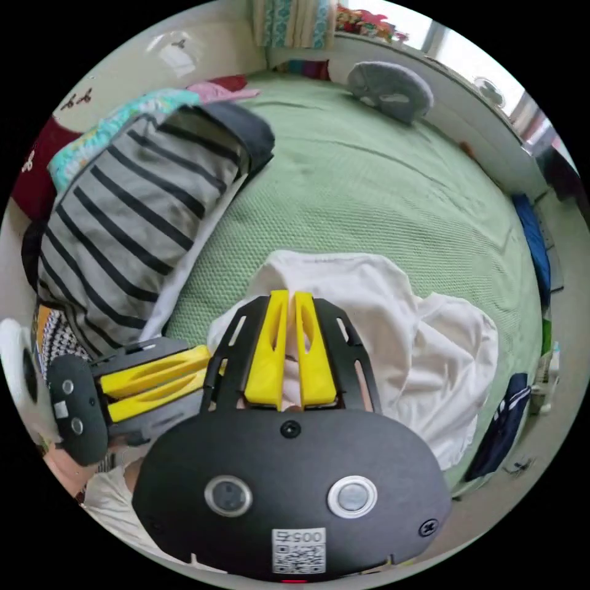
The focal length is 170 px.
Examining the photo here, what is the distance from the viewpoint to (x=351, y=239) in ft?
0.823

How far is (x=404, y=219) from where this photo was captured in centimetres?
26.3

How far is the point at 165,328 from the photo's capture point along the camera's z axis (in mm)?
214

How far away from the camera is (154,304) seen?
0.159 meters

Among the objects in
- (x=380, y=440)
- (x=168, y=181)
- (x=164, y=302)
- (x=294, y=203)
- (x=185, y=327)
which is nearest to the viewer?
(x=380, y=440)

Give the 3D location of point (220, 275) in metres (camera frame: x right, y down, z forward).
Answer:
(-0.110, -0.033, 0.233)

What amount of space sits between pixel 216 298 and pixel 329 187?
268 mm

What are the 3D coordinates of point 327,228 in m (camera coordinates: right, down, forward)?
(0.049, -0.107, 0.252)

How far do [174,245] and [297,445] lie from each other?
19.5 cm

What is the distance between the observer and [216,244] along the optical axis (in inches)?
9.55

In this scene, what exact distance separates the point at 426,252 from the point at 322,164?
26.4 cm

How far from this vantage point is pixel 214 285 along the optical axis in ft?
0.759

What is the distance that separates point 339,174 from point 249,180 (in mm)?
174

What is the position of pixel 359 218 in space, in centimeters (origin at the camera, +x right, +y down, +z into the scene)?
(10.6, -13.2, 25.8)

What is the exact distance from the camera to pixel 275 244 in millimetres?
243

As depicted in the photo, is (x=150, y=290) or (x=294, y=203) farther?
(x=294, y=203)

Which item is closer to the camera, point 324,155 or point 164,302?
point 164,302

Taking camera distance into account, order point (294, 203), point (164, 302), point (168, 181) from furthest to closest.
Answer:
point (294, 203) > point (164, 302) > point (168, 181)

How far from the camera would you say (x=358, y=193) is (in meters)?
0.270

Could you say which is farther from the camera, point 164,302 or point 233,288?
point 233,288

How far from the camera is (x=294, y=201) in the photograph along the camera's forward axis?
10.23 inches

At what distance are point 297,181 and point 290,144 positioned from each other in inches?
5.61

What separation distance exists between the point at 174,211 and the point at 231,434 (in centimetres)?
19.2
